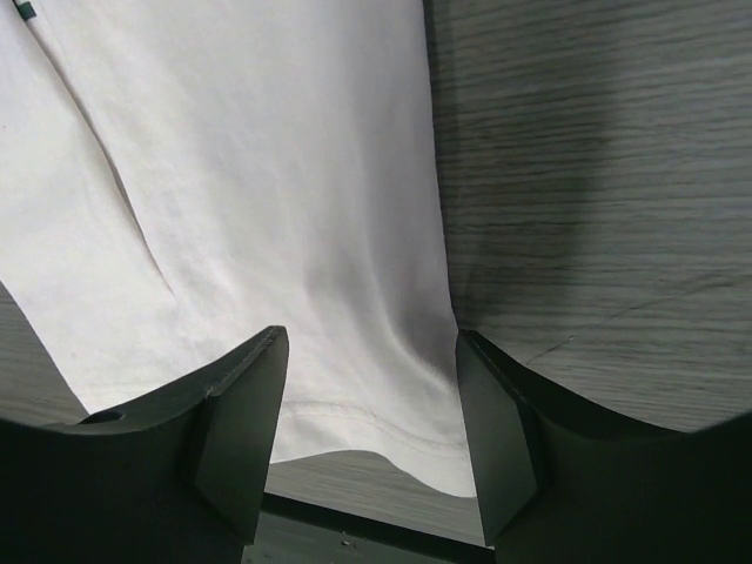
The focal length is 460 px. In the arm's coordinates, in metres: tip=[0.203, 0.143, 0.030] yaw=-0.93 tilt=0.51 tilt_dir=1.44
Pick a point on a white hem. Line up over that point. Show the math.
White hem: at (354, 400)
Where the gripper would land: (381, 319)
Offset right in the picture ≈ -0.012 m
Offset up in the picture ≈ -0.047 m
Picture right, in the arm's axes = (cos(yaw), sin(yaw)) = (cos(-0.93), sin(-0.93)) = (0.598, -0.802)
Picture up, in the arm's axes = (-sin(yaw), cos(yaw)) = (0.802, 0.598)
Move = offset right × picture right + offset up × picture up = -0.012 × (0.598, -0.802) + (-0.047) × (0.802, 0.598) = (-0.045, -0.018) m
Target = tip + move = (0.203, 0.143) + (-0.045, -0.018) = (0.158, 0.125) m
Length of the move = √((-0.045)² + (-0.018)²) = 0.048 m
Already lined up (within 0.02 m)? 0.048 ≥ 0.02, so no
